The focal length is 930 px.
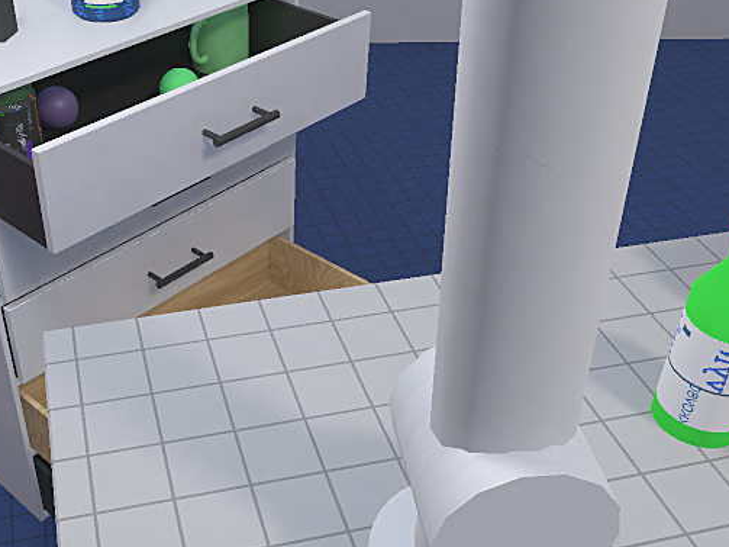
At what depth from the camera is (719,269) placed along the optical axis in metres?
0.59

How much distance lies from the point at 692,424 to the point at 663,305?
0.507 feet

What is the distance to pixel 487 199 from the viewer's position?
35.1 cm

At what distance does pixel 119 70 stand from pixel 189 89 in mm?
321

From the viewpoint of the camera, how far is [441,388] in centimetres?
42.5

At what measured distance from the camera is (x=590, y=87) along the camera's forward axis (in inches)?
12.48

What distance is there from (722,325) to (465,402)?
9.67 inches

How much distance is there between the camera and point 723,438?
636 mm

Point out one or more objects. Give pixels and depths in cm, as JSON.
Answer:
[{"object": "bottle", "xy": [726, 343], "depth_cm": 59.1}]

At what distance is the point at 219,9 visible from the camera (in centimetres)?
123.1

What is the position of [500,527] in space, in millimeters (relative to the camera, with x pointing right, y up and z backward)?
(60, -114, -424)

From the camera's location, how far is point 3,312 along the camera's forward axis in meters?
1.16

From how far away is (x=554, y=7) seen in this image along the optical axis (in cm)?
30.1

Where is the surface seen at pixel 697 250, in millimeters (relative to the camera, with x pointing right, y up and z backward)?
(284, 20, -835)
